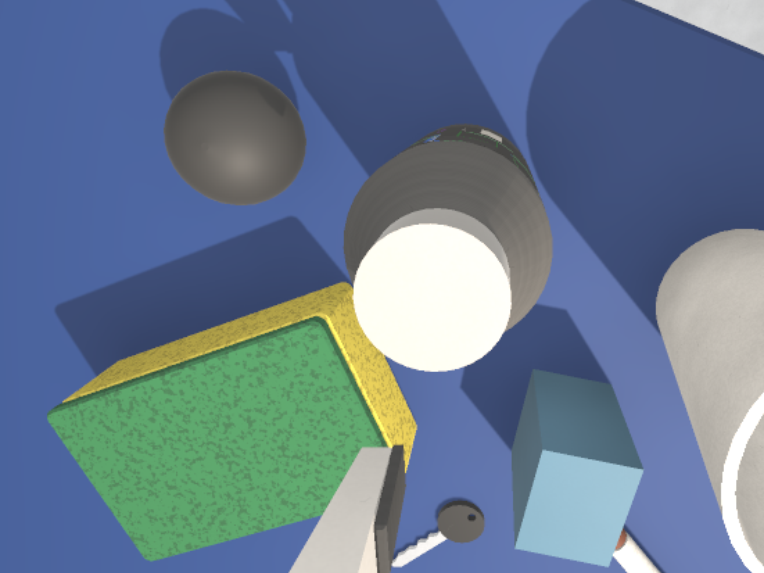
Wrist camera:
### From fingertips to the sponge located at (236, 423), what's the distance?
15.2 cm.

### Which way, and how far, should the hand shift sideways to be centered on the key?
4.9 cm to the left.

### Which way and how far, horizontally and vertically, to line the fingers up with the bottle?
4.3 cm to the left and 3.8 cm up.

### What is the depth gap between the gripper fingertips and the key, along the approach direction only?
11.7 cm.

